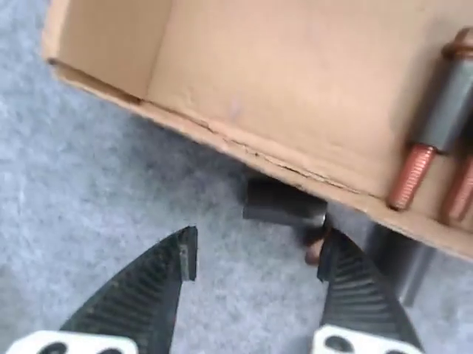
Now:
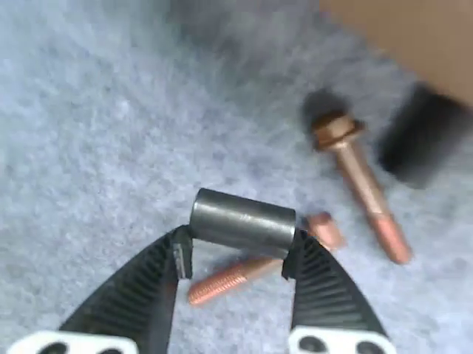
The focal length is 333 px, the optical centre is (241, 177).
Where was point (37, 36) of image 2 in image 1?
[53, 227]
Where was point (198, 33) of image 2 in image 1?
[178, 201]
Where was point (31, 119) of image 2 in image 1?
[57, 292]
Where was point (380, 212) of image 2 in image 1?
hidden
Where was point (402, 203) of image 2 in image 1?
hidden
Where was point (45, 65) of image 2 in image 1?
[62, 248]
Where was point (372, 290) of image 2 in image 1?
out of view
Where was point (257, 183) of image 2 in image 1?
[255, 314]
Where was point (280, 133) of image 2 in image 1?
[265, 267]
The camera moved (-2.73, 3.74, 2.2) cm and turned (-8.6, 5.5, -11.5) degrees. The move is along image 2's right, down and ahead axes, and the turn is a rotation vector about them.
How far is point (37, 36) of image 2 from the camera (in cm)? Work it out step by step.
Same point in image 1: (53, 227)
Lens distortion: small
Corrected for the turn = (53, 227) rotated by (8.6, -5.5, 11.5) degrees = (7, 135)
Disparity in y = 135 − 36 = 99 px
Pixels from centre = 135 − 177 = -42 px
Depth = (focal length × move down − pixels from centre × move ahead) / disparity = (333 × 3.74 − (-42) × 2.2) / 99 = (1245.42 − (-92.4)) / 99 = 1337.82 / 99 = 13.5 cm
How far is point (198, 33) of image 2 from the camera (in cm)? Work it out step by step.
Same point in image 1: (178, 201)
Lens distortion: small
Corrected for the turn = (178, 201) rotated by (8.6, -5.5, 11.5) degrees = (145, 135)
Disparity in y = 135 − 33 = 102 px
Pixels from centre = 135 − 177 = -42 px
Depth = (focal length × move down − pixels from centre × move ahead) / disparity = (333 × 3.74 − (-42) × 2.2) / 102 = (1245.42 − (-92.4)) / 102 = 1337.82 / 102 = 13.1 cm
